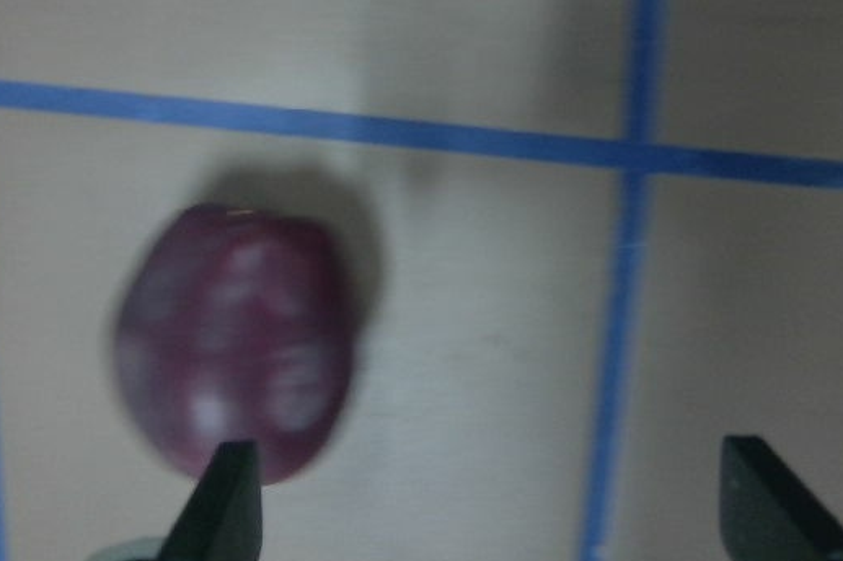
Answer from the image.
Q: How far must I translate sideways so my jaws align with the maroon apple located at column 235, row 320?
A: Approximately 7.2 cm left.
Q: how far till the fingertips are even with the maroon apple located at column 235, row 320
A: Around 7.5 cm forward.
